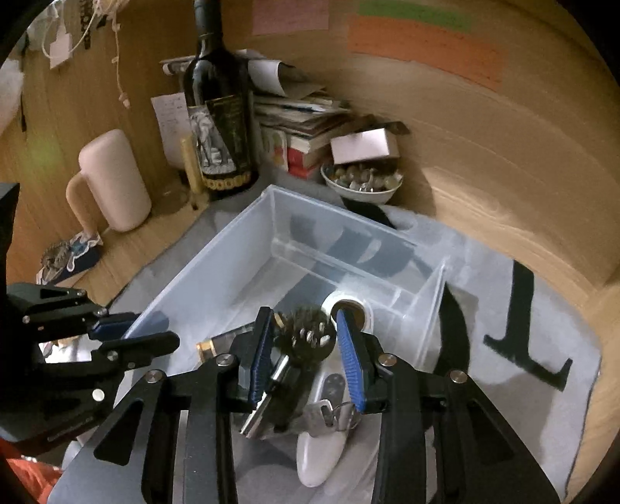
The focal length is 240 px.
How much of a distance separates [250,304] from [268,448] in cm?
12.8

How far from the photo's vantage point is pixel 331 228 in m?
0.200

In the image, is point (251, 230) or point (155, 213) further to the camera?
point (155, 213)

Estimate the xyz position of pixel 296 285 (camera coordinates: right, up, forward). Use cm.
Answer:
(-0.7, -2.7, 22.7)

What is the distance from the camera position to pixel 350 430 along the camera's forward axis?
0.132 m

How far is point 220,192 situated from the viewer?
27.5cm

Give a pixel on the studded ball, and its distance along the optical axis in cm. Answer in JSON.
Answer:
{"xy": [310, 337], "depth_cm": 12.9}

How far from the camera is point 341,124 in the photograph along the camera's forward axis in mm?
272

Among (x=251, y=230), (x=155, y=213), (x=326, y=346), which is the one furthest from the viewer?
(x=155, y=213)

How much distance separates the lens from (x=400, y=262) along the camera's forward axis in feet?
0.601

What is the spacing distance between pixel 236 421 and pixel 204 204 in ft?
0.982

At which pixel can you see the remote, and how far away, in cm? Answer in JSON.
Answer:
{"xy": [321, 445], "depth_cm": 12.1}

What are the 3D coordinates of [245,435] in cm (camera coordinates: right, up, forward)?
(-4.1, -12.4, 13.0)

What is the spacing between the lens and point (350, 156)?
26.8cm

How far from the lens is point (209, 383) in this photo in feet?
0.214

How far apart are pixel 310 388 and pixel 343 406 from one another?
0.026m

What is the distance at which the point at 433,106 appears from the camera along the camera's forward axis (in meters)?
0.226

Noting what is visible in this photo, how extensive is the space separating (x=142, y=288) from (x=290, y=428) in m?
0.213

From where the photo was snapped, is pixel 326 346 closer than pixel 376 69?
Yes
